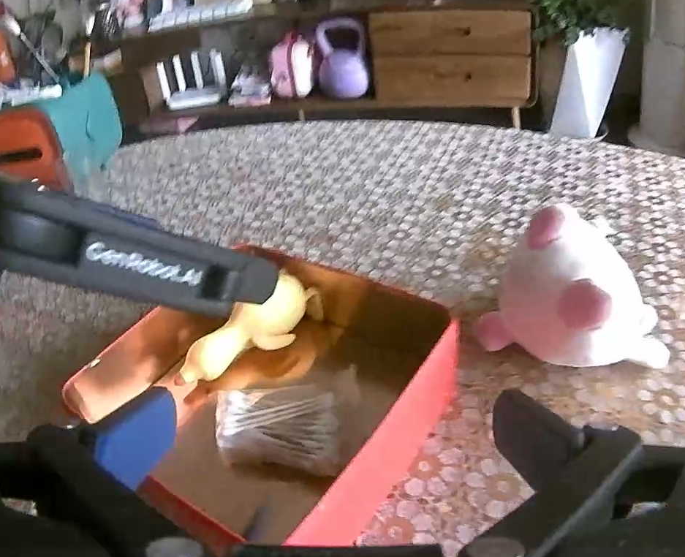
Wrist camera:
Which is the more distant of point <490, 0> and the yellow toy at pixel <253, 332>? point <490, 0>
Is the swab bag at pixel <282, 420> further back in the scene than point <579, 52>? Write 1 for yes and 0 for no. 0
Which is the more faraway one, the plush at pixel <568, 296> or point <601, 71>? point <601, 71>
